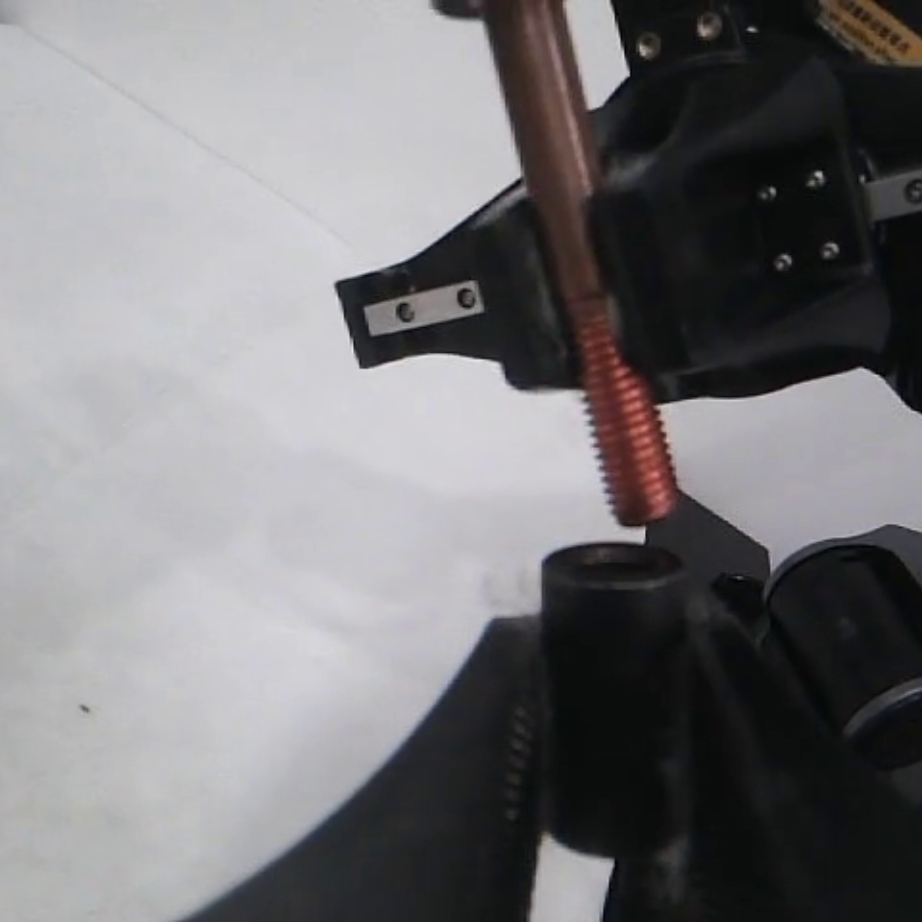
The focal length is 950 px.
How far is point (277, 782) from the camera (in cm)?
35.7
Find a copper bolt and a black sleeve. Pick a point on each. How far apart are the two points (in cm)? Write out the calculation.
Copper bolt: at (563, 231), depth ≈ 14.9 cm
Black sleeve: at (609, 655), depth ≈ 10.3 cm
Gap across the image ≈ 5.6 cm
Depth gap = 14.9 - 10.3 = 4.6 cm
Distance = sqrt(gap across the image^2 + depth gap^2) = sqrt(5.6^2 + 4.6^2) = 7.2 cm
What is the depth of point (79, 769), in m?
0.319
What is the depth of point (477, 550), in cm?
53.0
